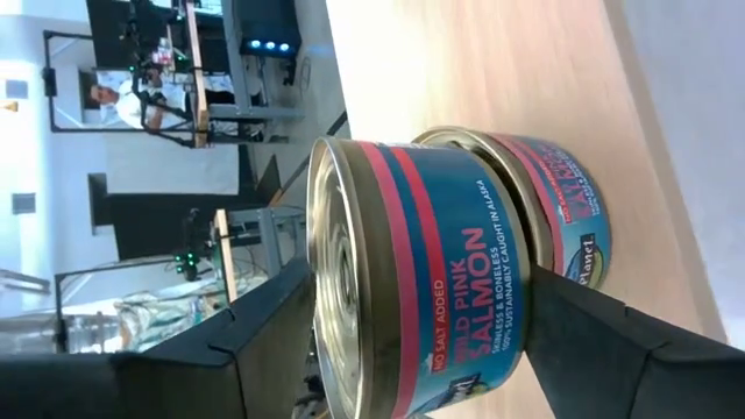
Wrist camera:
The image puts the blue-and-red-labelled can at (417, 246) at a depth of 84 mm.
